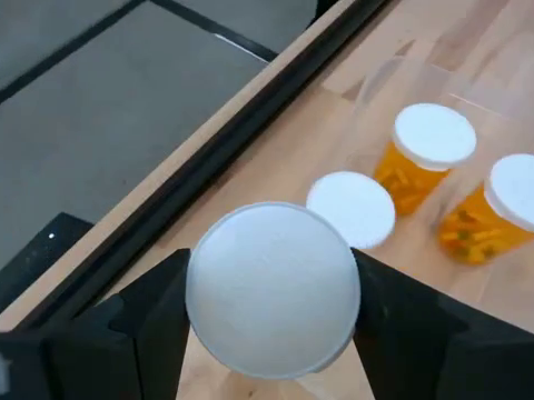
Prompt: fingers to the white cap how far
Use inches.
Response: 0.8

